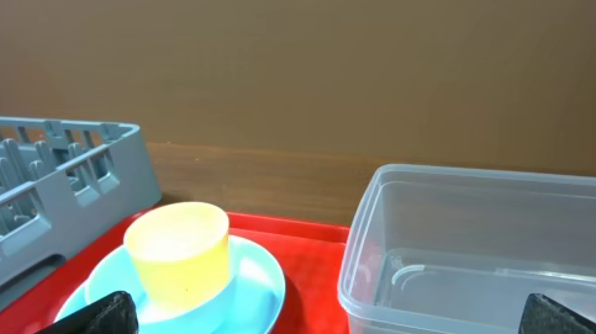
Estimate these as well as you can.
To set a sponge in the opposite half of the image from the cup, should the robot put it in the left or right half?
right
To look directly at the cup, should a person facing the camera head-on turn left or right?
right
